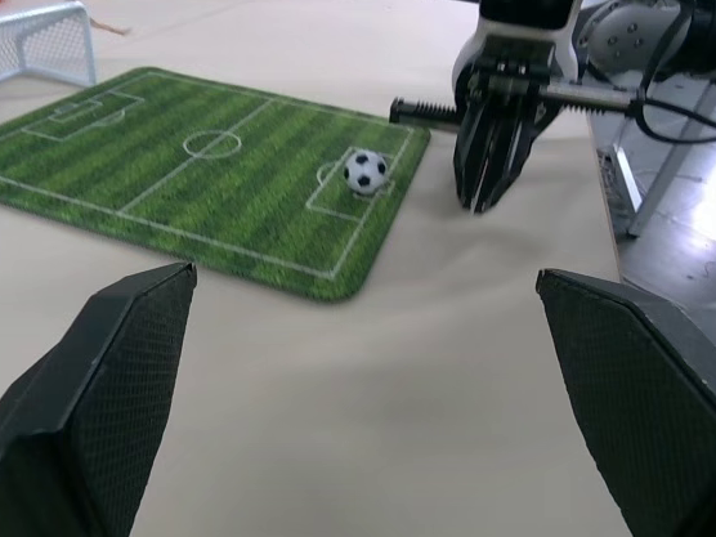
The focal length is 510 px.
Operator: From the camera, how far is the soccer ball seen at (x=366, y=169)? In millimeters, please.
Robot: approx. 263 mm
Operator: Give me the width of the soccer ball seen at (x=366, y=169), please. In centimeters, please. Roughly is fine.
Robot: approx. 2 cm
